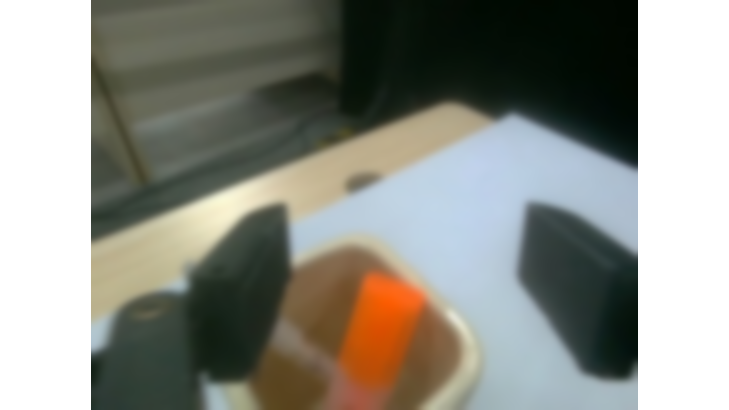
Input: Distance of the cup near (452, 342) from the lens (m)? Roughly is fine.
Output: 0.13 metres.
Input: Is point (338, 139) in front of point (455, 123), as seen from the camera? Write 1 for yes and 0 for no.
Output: 0
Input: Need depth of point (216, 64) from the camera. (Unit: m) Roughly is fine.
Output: 1.34 metres.
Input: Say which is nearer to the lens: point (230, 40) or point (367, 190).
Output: Point (367, 190).
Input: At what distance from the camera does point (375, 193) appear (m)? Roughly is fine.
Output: 0.35 metres.
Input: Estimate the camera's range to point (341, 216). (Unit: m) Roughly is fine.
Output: 0.33 metres.
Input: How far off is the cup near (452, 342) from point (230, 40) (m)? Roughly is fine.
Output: 1.46 metres.
